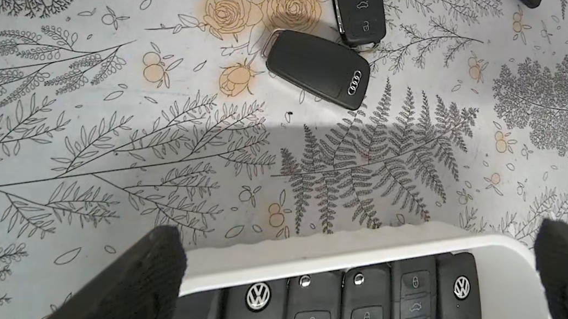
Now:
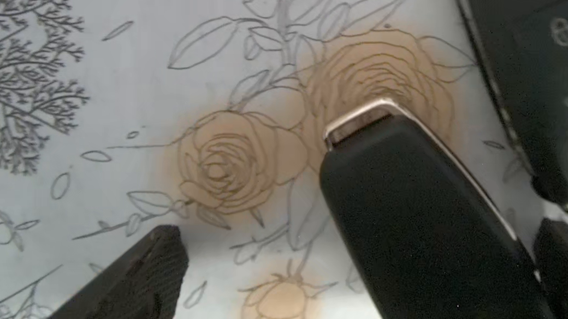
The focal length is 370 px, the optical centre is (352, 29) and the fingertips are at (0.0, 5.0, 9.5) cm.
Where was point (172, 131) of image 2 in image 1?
out of view
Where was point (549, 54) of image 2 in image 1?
out of view
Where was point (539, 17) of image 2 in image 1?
out of view
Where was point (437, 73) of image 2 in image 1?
out of view
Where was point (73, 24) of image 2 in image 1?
out of view
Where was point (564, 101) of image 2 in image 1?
[355, 5]
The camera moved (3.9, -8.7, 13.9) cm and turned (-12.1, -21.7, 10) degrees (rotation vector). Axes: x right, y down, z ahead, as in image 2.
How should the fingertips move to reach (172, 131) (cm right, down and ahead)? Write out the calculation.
Match in image 1: out of view, so can't triangulate
Depth ~ 9.7 cm
Right of the camera ~ -4.8 cm
Down from the camera ~ 2.5 cm
Offset = (right, down, depth) - fingertips = (-4.8, 2.5, 9.7) - (0.0, 5.0, 9.5) = (-4.8, -2.5, 0.2) cm
If I closed now, would that point be between the fingertips? no
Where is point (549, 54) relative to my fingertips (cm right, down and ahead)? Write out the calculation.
Match in image 1: out of view, so can't triangulate
Depth ~ 8.0 cm
Right of the camera = (x - centre x) * depth / focal length = (549 - 352) * 8.0 / 370 = 4.3 cm
Down from the camera = (y - centre y) * depth / focal length = (54 - 29) * 8.0 / 370 = 0.5 cm
Offset = (right, down, depth) - fingertips = (4.3, 0.5, 8.0) - (0.0, 5.0, 9.5) = (4.3, -4.5, -1.5) cm
If I closed now, would that point be between the fingertips? no
